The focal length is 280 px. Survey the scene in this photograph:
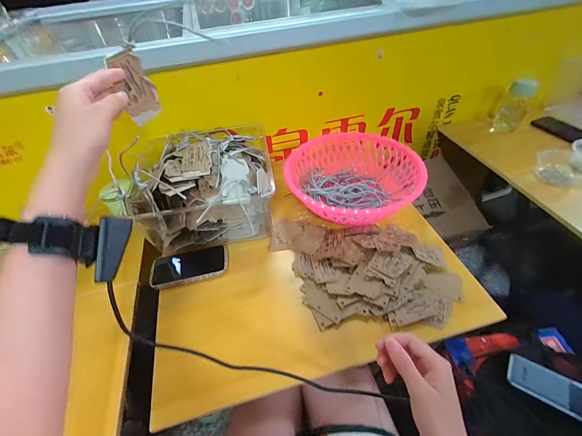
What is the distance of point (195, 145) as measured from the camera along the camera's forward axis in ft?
1.869

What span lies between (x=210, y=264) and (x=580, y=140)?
3.408 feet

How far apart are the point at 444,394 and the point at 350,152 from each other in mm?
611

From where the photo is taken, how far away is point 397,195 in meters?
0.677

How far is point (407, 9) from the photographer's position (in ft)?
2.336

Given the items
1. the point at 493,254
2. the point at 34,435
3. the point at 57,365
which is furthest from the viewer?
the point at 493,254

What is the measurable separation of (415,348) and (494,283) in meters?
1.101

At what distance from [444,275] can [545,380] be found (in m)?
0.201

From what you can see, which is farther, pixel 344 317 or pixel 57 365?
pixel 344 317

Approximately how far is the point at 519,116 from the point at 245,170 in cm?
93.9

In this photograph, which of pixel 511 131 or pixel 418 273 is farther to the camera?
pixel 511 131

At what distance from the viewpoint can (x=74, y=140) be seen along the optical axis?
27.2cm

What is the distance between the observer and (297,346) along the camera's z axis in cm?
47.8

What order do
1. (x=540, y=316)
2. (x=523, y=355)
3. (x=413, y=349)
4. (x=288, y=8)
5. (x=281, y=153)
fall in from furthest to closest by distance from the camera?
(x=288, y=8) → (x=540, y=316) → (x=281, y=153) → (x=523, y=355) → (x=413, y=349)

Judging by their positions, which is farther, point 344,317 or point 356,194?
point 356,194

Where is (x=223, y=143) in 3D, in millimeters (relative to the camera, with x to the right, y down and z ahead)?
(-143, -158, 608)

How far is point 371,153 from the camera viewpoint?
0.766 meters

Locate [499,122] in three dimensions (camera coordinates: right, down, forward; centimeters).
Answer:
(69.7, -32.0, 95.0)

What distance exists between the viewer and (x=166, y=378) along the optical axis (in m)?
0.446

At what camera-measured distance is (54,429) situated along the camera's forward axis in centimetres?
23.7

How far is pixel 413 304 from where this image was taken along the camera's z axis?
1.657 feet

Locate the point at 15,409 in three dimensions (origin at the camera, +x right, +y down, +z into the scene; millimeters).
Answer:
(-211, 147, 218)

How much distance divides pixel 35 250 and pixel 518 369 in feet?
2.114
